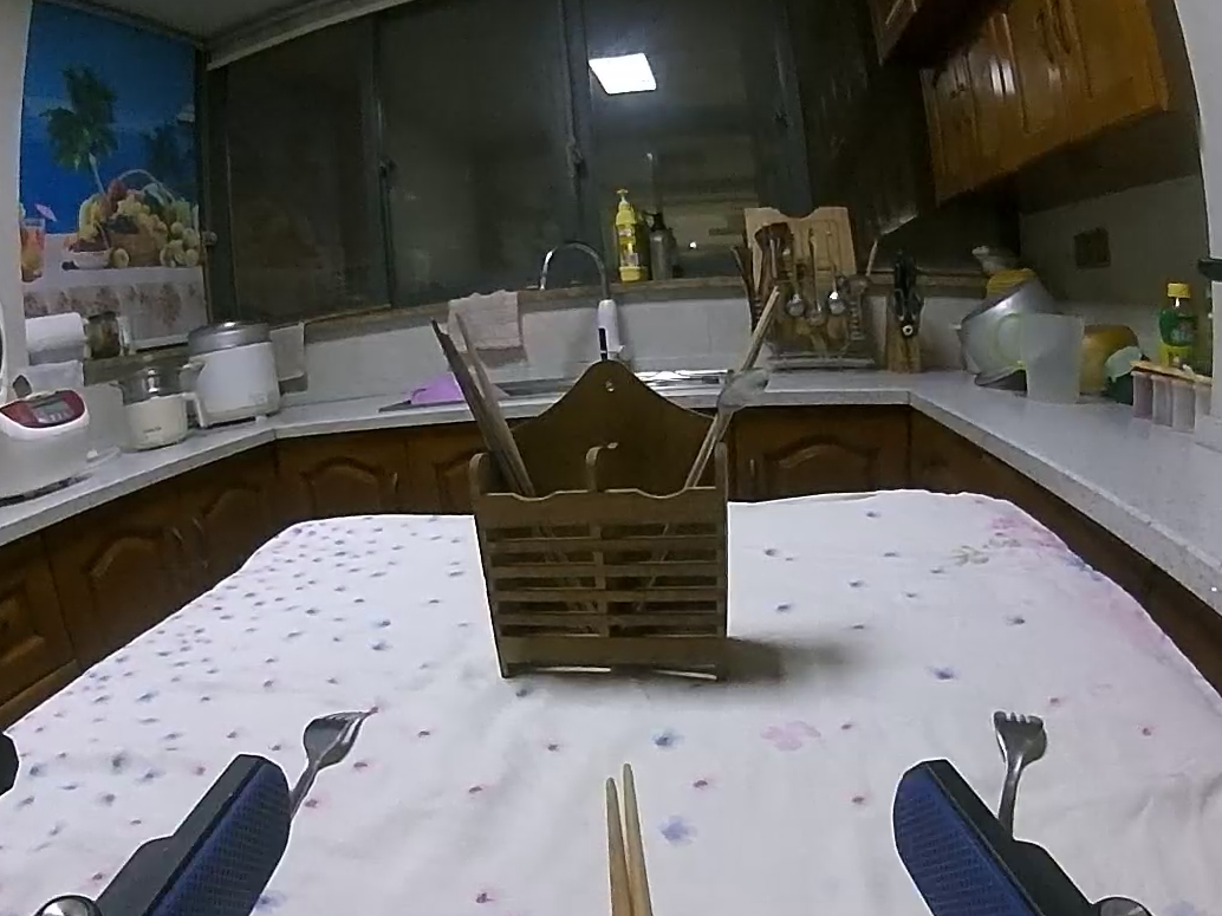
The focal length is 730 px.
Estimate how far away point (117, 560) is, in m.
1.14
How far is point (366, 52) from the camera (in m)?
1.94
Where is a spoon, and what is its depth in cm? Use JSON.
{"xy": [332, 734], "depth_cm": 37.7}
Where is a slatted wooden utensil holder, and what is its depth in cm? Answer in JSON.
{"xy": [608, 569], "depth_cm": 41.9}
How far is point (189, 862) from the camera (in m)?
0.08
